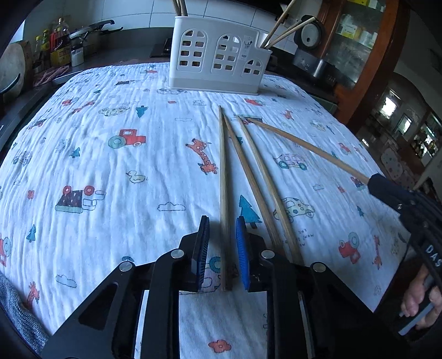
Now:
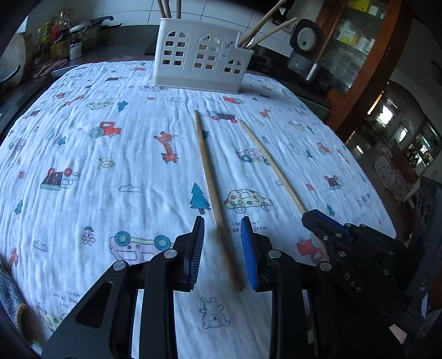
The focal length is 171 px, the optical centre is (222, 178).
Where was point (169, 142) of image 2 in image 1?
[203, 150]
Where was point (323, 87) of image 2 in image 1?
[330, 82]
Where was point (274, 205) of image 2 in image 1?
[316, 211]
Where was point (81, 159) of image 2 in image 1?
[104, 174]
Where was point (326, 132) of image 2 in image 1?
[343, 130]
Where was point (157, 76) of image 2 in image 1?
[174, 78]
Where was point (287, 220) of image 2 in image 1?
[328, 225]
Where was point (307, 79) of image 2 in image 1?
[314, 76]
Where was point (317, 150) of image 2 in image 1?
[340, 151]
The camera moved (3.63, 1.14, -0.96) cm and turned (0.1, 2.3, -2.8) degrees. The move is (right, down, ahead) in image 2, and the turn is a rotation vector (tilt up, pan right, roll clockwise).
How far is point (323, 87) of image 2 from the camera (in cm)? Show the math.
Match in image 1: (330, 82)
Lens distortion: too large to triangulate
Depth ≈ 86.2 cm
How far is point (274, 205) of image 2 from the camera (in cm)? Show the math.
Match in image 1: (316, 211)
Lens distortion: too large to triangulate
Depth ≈ 17.3 cm
